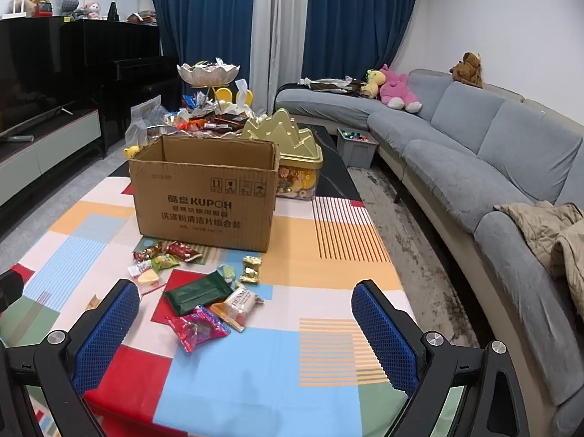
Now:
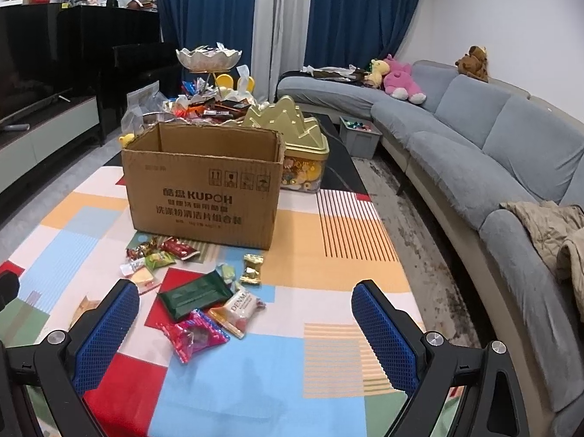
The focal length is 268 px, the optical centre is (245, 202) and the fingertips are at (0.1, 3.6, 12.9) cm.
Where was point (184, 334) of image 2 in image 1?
[188, 326]
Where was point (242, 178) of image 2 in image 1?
[241, 185]
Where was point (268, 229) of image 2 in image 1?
[265, 233]
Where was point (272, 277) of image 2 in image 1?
[269, 277]
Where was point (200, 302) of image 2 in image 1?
[203, 300]
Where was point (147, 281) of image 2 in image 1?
[153, 281]
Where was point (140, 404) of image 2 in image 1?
[146, 393]
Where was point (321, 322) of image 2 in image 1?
[315, 317]
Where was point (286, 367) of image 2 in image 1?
[283, 358]
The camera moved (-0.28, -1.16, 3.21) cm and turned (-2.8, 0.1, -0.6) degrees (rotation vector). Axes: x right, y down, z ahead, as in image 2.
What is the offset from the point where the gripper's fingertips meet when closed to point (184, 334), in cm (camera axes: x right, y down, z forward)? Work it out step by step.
Match in image 1: (188, 326)
Lens distortion: too large to triangulate
Estimated depth ≈ 25.3 cm
Right of the camera ≈ -6.4 cm
Down from the camera ≈ 13.9 cm
From the fingertips = (right, down, depth) - fingertips = (-6.4, 13.9, 25.3) - (0.1, 3.6, 12.9) = (-6.5, 10.3, 12.4) cm
Between the fingers? no
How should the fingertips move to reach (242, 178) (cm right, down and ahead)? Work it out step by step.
Match in image 1: (241, 185)
Lens distortion: small
Without the rotation = (241, 185) rotated by (2.8, -0.1, 0.6) degrees = (241, 172)
Shift in y = 172 - 178 = -6 px, too small to triangulate
Estimated depth ≈ 34.9 cm
Right of the camera = (x - centre x) * depth / focal length = (242 - 245) * 34.9 / 268 = -0.4 cm
Down from the camera = (y - centre y) * depth / focal length = (178 - 202) * 34.9 / 268 = -3.1 cm
From the fingertips = (right, down, depth) - fingertips = (-0.4, -3.1, 34.9) - (0.1, 3.6, 12.9) = (-0.5, -6.7, 22.0) cm
Between the fingers? no
